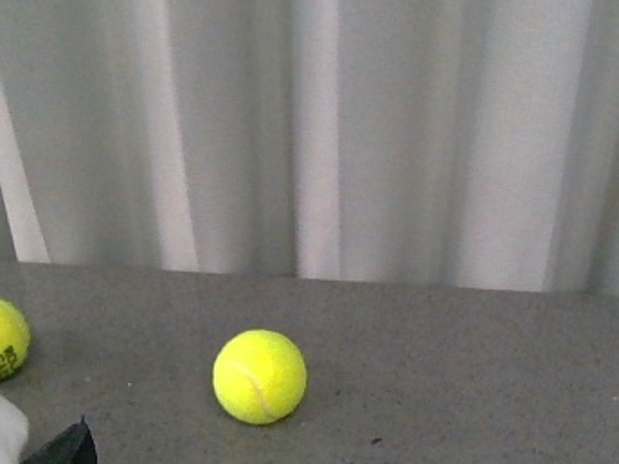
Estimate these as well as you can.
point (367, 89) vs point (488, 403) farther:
point (367, 89)
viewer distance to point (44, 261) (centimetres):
76
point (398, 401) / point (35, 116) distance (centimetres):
42
